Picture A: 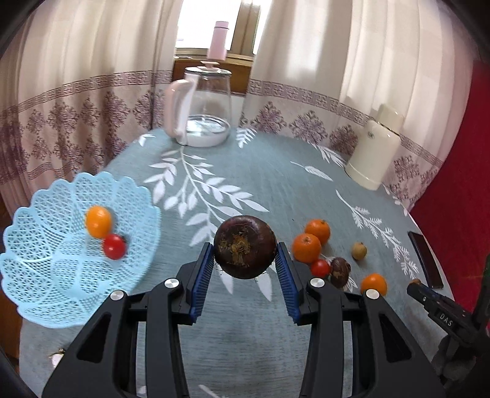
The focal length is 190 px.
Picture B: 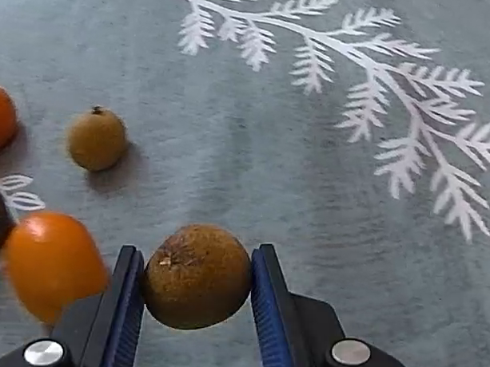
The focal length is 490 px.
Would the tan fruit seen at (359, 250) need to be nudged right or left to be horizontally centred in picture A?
Left.

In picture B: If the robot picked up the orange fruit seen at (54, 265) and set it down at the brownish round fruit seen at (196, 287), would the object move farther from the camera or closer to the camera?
Closer.

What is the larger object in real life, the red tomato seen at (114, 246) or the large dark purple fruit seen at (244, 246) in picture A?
The large dark purple fruit.

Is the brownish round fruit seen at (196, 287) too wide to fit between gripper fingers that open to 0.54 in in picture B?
Yes.

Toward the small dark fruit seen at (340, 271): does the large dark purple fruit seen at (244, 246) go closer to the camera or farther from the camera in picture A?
Farther.

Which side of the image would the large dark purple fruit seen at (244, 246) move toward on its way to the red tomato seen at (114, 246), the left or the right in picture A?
Left.

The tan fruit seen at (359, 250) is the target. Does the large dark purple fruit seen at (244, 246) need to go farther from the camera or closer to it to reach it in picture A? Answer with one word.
Farther.

